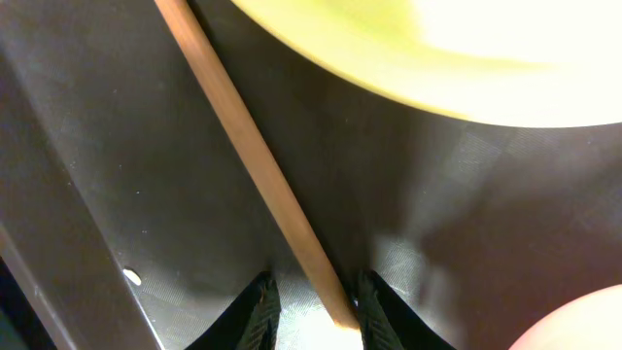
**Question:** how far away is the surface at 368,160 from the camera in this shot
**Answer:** 3.3 inches

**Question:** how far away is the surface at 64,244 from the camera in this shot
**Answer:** 3.3 inches

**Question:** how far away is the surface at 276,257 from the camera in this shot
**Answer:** 3.6 inches

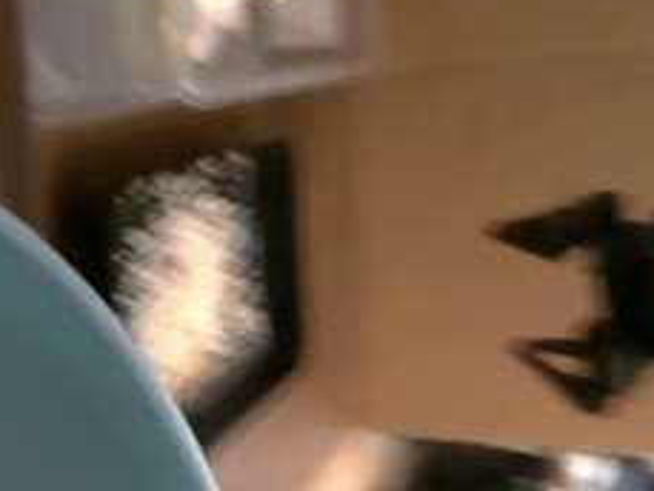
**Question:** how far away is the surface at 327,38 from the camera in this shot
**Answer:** 27.0 inches

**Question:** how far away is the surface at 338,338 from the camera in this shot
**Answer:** 37.9 inches

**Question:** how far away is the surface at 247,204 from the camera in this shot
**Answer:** 28.6 inches

